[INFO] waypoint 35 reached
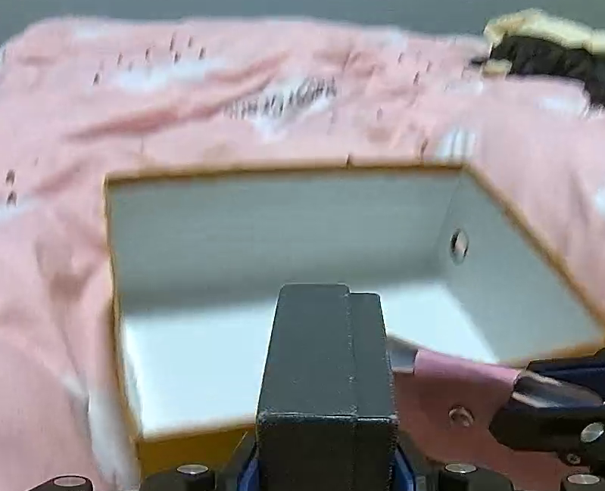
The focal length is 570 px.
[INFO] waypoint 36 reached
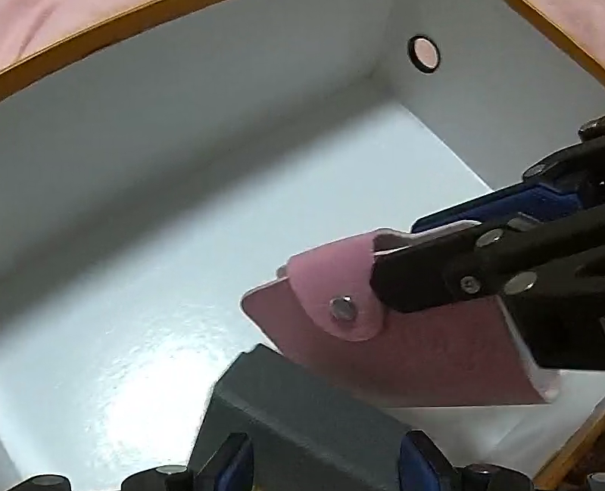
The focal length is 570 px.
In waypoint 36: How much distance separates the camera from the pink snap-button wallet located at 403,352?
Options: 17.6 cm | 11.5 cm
17.6 cm
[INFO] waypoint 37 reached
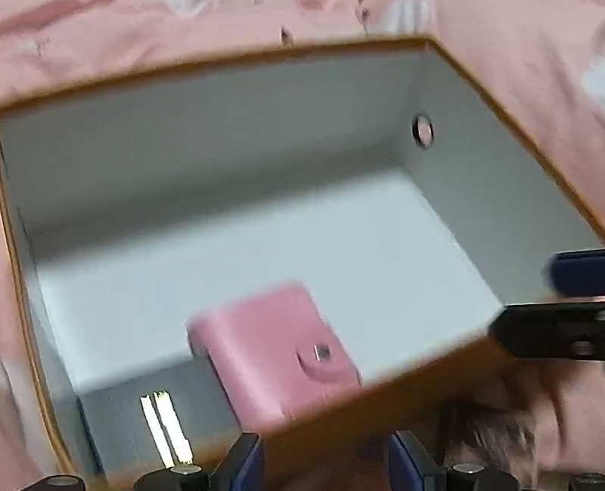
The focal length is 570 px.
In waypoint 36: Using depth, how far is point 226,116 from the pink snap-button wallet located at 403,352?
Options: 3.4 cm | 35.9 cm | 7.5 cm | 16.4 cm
16.4 cm
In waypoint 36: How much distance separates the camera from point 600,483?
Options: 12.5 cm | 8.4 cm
8.4 cm
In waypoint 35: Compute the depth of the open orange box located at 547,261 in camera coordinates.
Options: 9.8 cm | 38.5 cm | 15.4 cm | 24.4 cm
38.5 cm
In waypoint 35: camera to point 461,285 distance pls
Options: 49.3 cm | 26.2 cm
49.3 cm
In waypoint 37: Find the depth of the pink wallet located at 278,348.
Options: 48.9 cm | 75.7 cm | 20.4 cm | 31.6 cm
31.6 cm
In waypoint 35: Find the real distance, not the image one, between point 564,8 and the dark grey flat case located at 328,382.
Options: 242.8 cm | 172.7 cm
242.8 cm
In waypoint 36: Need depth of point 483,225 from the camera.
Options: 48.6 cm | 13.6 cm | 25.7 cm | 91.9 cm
13.6 cm
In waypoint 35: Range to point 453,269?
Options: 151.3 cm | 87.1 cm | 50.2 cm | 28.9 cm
50.2 cm
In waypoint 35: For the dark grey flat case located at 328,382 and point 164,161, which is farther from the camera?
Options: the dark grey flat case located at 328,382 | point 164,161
point 164,161
